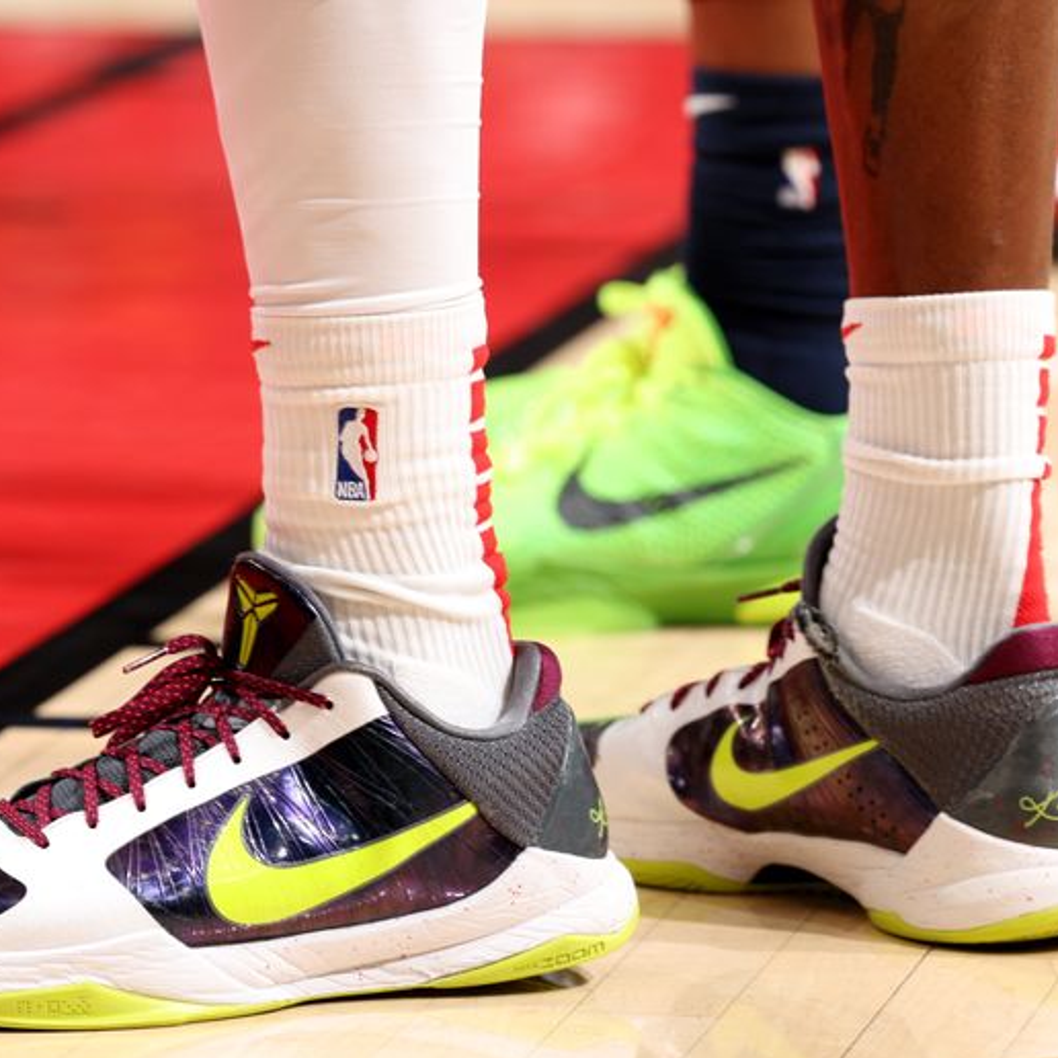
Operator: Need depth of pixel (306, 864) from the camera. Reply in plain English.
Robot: Approximately 152 cm.
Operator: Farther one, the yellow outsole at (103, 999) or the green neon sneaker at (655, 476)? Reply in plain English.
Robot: The green neon sneaker sits farther back.
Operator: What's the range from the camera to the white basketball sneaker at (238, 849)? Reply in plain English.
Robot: That's 152 cm.
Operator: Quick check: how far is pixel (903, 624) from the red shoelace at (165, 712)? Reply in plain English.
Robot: My estimate is 27 cm.
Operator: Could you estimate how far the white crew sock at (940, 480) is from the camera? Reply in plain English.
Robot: I'd say 155 cm.
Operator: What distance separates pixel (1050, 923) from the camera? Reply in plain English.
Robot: Depth: 155 cm.
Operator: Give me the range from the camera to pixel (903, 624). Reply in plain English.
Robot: Looks like 157 cm.
